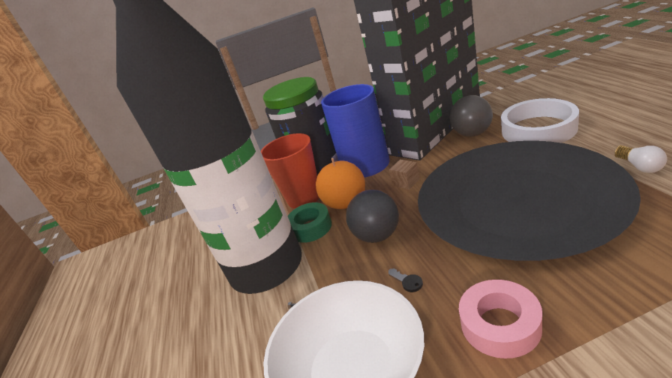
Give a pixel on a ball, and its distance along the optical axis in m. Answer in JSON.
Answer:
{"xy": [372, 216], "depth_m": 0.412}

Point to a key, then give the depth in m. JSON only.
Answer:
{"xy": [407, 280], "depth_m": 0.385}

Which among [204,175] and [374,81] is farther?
[374,81]

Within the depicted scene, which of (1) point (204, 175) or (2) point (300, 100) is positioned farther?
(2) point (300, 100)

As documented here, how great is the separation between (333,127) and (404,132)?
0.10m

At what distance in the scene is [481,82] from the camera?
271.1cm

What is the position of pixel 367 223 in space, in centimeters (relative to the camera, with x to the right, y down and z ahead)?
(3.1, 3.5, 41.4)

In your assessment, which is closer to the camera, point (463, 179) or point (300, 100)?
point (463, 179)

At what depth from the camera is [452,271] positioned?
384mm

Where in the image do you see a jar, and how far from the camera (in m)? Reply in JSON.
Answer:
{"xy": [301, 116], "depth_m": 0.537}

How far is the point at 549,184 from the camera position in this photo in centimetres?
44.4

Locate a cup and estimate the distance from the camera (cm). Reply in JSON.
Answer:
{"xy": [292, 168], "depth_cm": 50.2}

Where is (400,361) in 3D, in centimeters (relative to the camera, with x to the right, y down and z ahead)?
(4.9, 13.2, 31.2)

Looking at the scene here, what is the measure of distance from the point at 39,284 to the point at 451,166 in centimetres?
57.7

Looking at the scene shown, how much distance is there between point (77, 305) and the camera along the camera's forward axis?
1.631 feet

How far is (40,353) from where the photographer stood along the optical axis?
1.454 ft

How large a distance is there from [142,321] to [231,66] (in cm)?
138.3

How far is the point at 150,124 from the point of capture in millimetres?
332

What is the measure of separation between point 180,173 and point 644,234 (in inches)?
16.14

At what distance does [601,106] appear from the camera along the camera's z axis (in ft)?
1.82

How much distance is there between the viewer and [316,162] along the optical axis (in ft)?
1.88
